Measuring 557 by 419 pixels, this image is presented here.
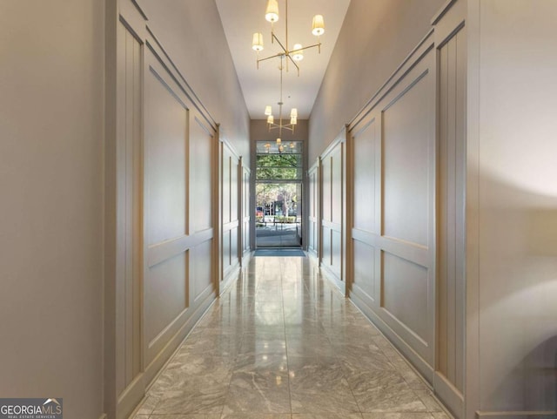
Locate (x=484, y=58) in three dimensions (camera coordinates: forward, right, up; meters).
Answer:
(1.82, 1.18, 0.86)

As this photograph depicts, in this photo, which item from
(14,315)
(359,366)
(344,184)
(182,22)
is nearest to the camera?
(14,315)

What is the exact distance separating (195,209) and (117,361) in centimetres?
206

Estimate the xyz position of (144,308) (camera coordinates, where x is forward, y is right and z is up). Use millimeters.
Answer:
(2186, -925, -682)

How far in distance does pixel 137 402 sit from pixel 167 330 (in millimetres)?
727

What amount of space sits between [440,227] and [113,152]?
209 cm

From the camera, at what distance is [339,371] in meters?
2.52

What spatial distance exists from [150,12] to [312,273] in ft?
18.0

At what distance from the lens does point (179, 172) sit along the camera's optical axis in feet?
10.1

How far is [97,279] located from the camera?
5.54 feet

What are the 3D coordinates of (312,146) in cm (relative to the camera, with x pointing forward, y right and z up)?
(948, 100, 187)

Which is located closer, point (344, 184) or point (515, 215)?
point (515, 215)

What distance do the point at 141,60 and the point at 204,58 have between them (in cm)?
213

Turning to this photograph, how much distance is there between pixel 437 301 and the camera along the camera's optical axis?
85.9 inches

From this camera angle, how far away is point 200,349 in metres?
2.92

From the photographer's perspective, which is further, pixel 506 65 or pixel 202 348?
pixel 202 348

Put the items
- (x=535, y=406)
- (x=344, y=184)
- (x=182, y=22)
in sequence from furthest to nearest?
1. (x=344, y=184)
2. (x=182, y=22)
3. (x=535, y=406)

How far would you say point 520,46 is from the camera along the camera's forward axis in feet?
5.97

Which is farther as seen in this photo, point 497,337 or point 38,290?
point 497,337

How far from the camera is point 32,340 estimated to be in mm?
1238

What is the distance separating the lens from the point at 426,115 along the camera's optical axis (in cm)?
241

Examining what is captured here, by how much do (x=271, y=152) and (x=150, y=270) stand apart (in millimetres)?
8748

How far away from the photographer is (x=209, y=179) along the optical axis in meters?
4.48
